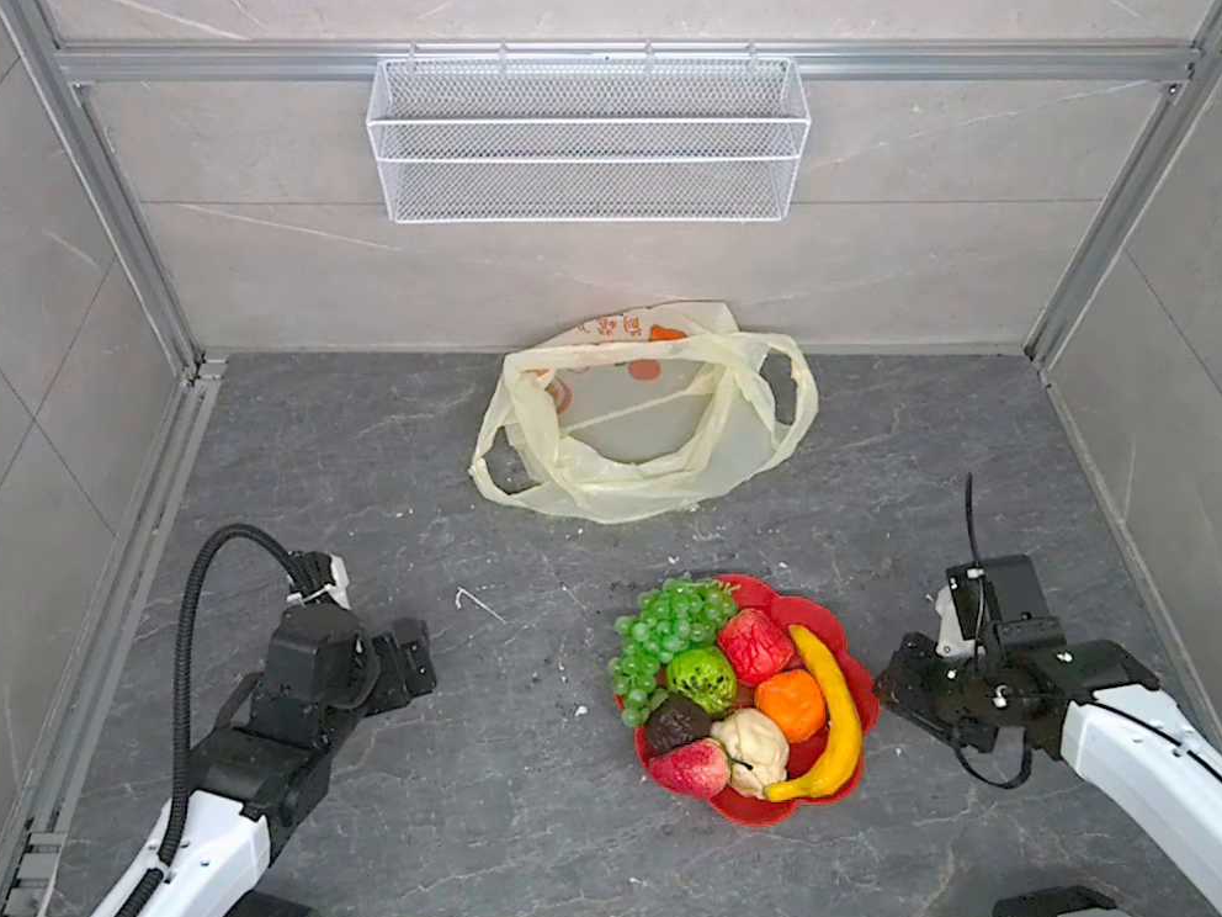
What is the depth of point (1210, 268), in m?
0.96
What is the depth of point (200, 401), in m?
1.21
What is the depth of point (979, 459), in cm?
112.2
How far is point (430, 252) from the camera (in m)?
1.14
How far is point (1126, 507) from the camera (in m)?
1.11
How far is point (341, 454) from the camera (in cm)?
112.5
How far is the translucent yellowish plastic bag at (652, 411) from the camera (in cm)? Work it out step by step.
Actual span ≈ 37.7 cm
Opposite edges: (492, 411), (812, 411)
Apparent span = 812 - 492 = 320 px
Focal length ≈ 900 px
Distance from the camera = focal length × actual span / apparent span = 900 × 37.7 / 320 = 106.0 cm
